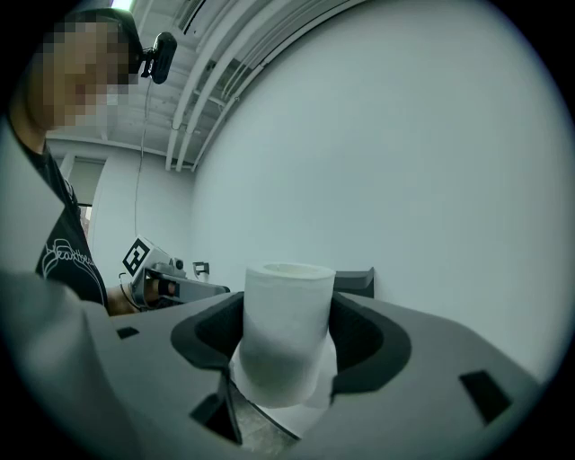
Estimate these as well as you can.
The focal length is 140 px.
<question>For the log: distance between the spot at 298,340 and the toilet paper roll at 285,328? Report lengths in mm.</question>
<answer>13 mm</answer>
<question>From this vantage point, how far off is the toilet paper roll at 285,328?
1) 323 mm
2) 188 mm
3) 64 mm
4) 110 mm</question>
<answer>3)</answer>
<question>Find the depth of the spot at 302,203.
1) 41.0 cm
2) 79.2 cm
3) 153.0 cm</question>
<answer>1)</answer>
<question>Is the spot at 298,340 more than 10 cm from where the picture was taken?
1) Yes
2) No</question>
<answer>2)</answer>
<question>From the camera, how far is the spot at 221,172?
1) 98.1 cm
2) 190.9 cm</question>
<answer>1)</answer>
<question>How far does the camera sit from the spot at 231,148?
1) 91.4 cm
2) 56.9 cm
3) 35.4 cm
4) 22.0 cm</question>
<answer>1)</answer>
